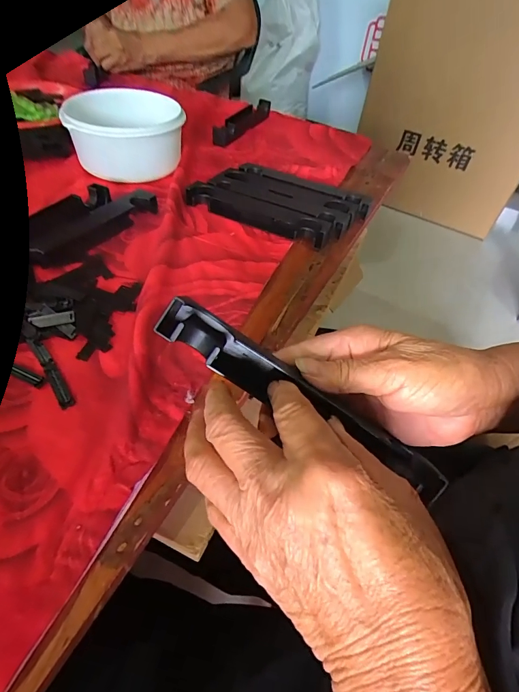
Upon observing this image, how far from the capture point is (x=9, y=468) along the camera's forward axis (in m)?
0.267

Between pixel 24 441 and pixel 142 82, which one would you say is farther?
pixel 142 82

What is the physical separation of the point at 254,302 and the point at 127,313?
12.7 cm

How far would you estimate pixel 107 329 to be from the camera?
0.357 meters

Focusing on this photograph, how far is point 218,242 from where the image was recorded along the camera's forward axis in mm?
469

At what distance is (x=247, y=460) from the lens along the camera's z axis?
17.0cm

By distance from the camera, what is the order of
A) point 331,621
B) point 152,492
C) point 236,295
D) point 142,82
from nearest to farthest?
point 331,621
point 152,492
point 236,295
point 142,82

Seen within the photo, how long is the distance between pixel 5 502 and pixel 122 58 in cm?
90.2

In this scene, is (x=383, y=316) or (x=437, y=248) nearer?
(x=383, y=316)

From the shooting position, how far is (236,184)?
525 mm

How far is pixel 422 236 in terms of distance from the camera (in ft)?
4.471

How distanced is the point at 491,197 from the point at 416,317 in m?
0.680

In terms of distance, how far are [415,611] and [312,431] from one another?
7.4 cm

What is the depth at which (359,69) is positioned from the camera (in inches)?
54.94

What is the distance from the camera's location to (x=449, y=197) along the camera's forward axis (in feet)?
4.783

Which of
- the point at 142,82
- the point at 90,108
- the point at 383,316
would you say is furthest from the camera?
the point at 383,316

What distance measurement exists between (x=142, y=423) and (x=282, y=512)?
0.568 ft

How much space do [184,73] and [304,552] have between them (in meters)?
1.080

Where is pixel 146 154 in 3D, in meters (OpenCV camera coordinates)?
(-0.156, -0.263, 0.529)

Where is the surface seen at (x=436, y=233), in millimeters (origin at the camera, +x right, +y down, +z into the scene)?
(650, -411, 1409)

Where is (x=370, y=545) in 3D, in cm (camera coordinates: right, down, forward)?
(4.2, 7.5, 14.4)

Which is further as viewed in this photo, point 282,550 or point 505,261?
point 505,261

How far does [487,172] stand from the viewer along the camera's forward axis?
139.6 cm
